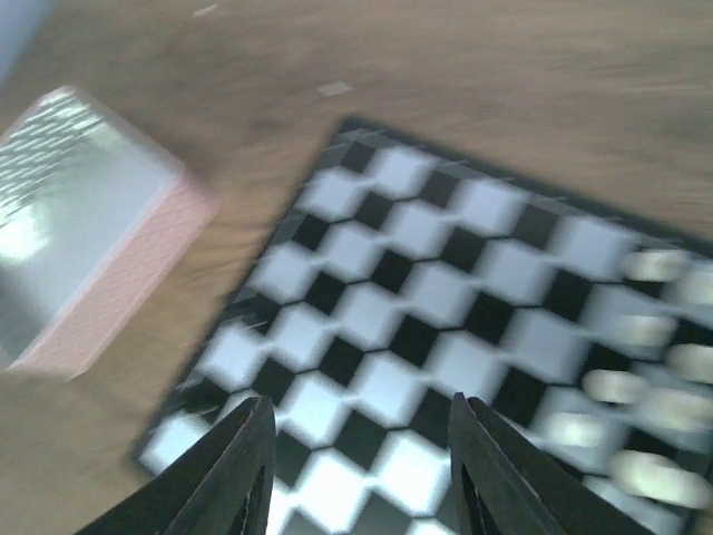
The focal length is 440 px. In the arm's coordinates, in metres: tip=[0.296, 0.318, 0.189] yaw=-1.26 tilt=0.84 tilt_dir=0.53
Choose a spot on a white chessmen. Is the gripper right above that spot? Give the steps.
White chessmen: pixel (644, 474)
Where the gripper would land: (429, 433)
Gap right in the image ≈ 0.102 m
Gap up in the image ≈ -0.018 m
Image right, in the arm's axes = (cos(yaw), sin(yaw)) = (cos(-1.26), sin(-1.26)) = (0.306, -0.952)
Image up, in the arm's axes = (-sin(yaw), cos(yaw)) = (0.952, 0.306)
Move = gap right × image right + gap up × image up = 0.102 × (0.306, -0.952) + (-0.018) × (0.952, 0.306) = (0.014, -0.103) m
New position = tip + move = (0.296, 0.318) + (0.014, -0.103) = (0.310, 0.215) m
Distance to move = √(0.014² + (-0.103)²) = 0.104 m
Lined up (within 0.02 m)? 0.104 ≥ 0.02, so no
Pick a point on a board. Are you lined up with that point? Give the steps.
Board: pixel (425, 273)
Where the gripper would land: (429, 433)
Gap right in the image ≈ 0.003 m
Gap up in the image ≈ 0.092 m
Image right, in the arm's axes = (cos(yaw), sin(yaw)) = (cos(-1.26), sin(-1.26)) = (0.306, -0.952)
Image up, in the arm's axes = (-sin(yaw), cos(yaw)) = (0.952, 0.306)
Move = gap right × image right + gap up × image up = 0.003 × (0.306, -0.952) + 0.092 × (0.952, 0.306) = (0.089, 0.025) m
New position = tip + move = (0.296, 0.318) + (0.089, 0.025) = (0.385, 0.343) m
Distance to move = √(0.089² + 0.025²) = 0.092 m
Lined up (within 0.02 m)? 0.092 ≥ 0.02, so no
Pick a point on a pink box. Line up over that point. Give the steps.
Pink box: pixel (103, 211)
Where the gripper would land: (429, 433)
Gap right in the image ≈ -0.262 m
Gap up in the image ≈ 0.175 m
Image right, in the arm's axes = (cos(yaw), sin(yaw)) = (cos(-1.26), sin(-1.26)) = (0.306, -0.952)
Image up, in the arm's axes = (-sin(yaw), cos(yaw)) = (0.952, 0.306)
Move = gap right × image right + gap up × image up = -0.262 × (0.306, -0.952) + 0.175 × (0.952, 0.306) = (0.086, 0.303) m
New position = tip + move = (0.296, 0.318) + (0.086, 0.303) = (0.382, 0.621) m
Distance to move = √(0.086² + 0.303²) = 0.315 m
Lined up to begin with (within 0.02 m)? 0.315 ≥ 0.02, so no
